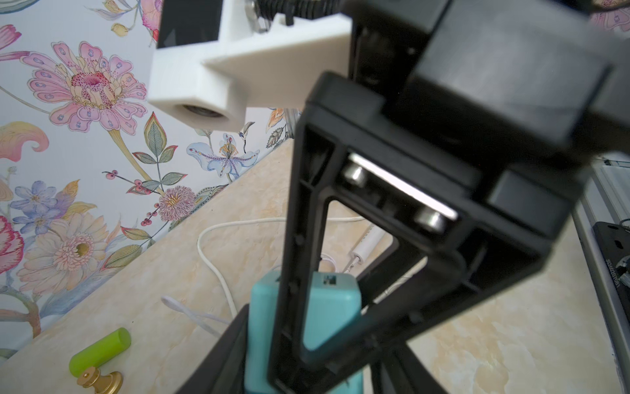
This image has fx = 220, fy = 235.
Pixel 98,158 — depth (centimetres)?

I'd estimate 40.7 centimetres.

which one closer to camera, pixel 88,173 or pixel 503,374?

Pixel 503,374.

Give the depth of pixel 199,239 relative to the camera. Measure in centimetres.

About 47.0 centimetres from the camera.

Is it pixel 504,359 or pixel 182,240 that's closer to the camera?

Pixel 504,359 sits closer.

What is the true 3D distance from pixel 503,374 to pixel 88,173 (centimetres)?

I'd say 67.2 centimetres.

How far into the scene is pixel 241,372, counting from the camera (centimetres)?

About 7.8 centimetres.

